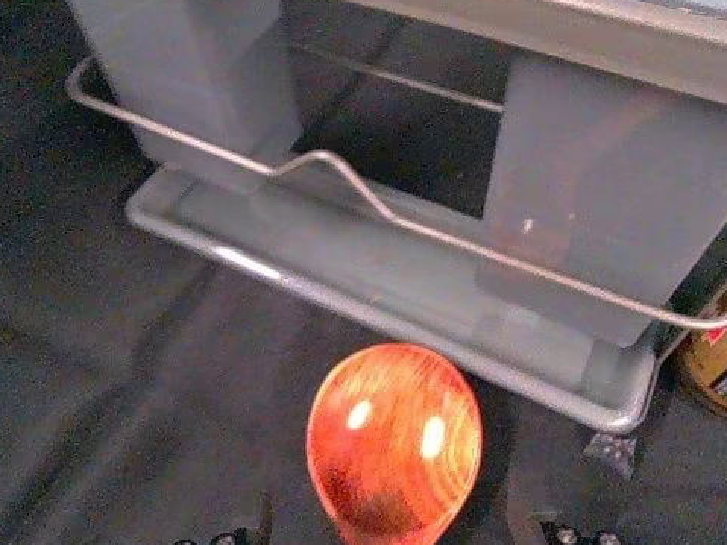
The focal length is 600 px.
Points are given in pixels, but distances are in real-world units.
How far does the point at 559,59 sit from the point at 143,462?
0.215 metres

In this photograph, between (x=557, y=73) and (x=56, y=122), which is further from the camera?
(x=56, y=122)

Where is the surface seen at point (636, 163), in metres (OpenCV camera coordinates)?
(0.065, -0.026, 0.143)

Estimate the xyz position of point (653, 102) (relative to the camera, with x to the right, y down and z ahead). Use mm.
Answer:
(61, -36, 127)

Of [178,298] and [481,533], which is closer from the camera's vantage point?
[481,533]

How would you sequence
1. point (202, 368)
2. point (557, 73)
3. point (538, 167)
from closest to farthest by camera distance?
point (557, 73), point (538, 167), point (202, 368)

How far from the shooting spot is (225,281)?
0.271m

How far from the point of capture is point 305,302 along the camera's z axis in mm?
265

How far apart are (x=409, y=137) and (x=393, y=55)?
0.175 feet

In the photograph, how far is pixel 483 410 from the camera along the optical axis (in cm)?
24.2

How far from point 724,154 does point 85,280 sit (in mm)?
256

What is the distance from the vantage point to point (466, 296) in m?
0.255

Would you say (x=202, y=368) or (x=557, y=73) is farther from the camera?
(x=202, y=368)

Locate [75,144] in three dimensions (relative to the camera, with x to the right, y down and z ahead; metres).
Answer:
(-0.153, -0.068, 0.311)

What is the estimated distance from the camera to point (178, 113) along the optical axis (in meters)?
0.221

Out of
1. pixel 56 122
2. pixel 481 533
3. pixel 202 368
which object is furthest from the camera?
pixel 56 122

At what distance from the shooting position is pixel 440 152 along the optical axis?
0.306m

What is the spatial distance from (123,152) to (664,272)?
0.258 meters

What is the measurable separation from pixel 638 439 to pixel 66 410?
23.6cm

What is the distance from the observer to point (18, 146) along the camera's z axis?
31.1 centimetres

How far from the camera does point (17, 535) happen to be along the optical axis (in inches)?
9.19

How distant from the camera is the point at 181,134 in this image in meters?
0.227

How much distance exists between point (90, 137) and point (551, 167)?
252 mm
